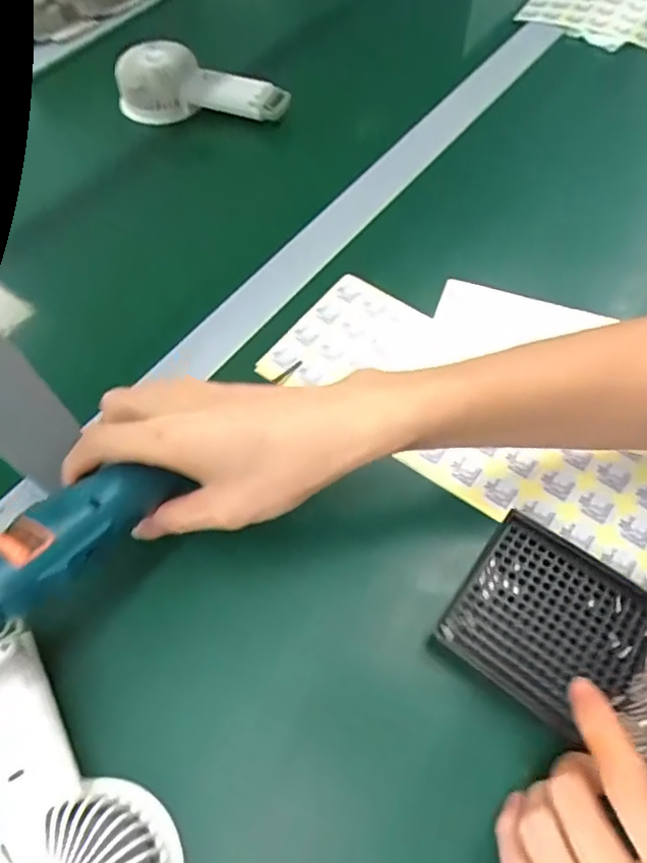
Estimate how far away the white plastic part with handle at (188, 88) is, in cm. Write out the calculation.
Edge pixels: (118, 91), (289, 92)
True size ≈ 17.3 cm
Apparent size = √((289 − 118)² + (92 − 91)²) = 171 px
Focal length ≈ 570 px
Depth = focal length × true size ÷ apparent size = 570 × 17.3 ÷ 171 = 57.7 cm
